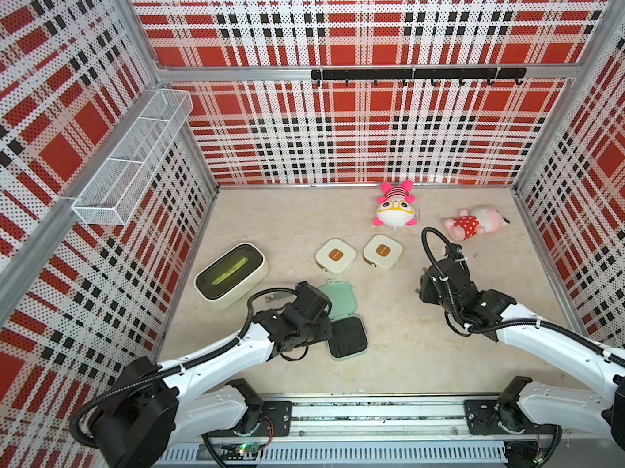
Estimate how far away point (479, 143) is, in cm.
114.4
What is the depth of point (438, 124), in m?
1.088
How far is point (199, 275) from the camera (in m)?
0.923
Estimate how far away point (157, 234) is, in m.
0.942
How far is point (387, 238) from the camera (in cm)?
105.5
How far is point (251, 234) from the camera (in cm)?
110.1
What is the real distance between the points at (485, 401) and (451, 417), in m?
0.089
